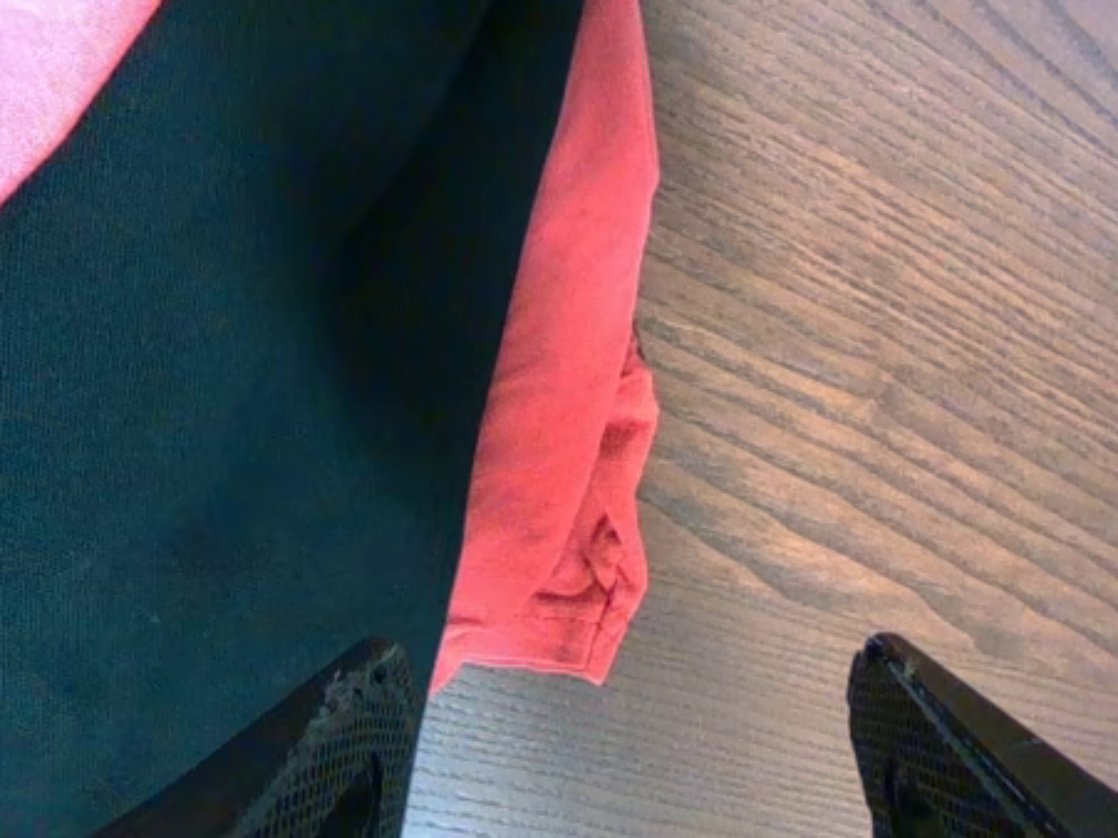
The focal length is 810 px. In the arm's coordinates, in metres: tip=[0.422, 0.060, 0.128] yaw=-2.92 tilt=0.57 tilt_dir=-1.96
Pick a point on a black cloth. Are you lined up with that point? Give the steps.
Black cloth: pixel (157, 452)
Where the gripper would land: (466, 523)
Error right in the picture ~ -0.068 m
Error up in the picture ~ 0.020 m
Picture right, in the arm's axes = (cos(yaw), sin(yaw)) = (cos(-2.92), sin(-2.92)) = (-0.976, -0.220)
Picture up, in the arm's axes = (-sin(yaw), cos(yaw)) = (0.220, -0.976)
Move = error right * picture right + error up * picture up = -0.068 * (-0.976, -0.220) + 0.020 * (0.220, -0.976) = (0.071, -0.005) m
Goal = tip + move = (0.422, 0.060) + (0.071, -0.005) = (0.493, 0.055) m
Length of the move = sqrt(0.071**2 + (-0.005)**2) = 0.071 m
Lined up (within 0.02 m)? 0.071 >= 0.02, so no
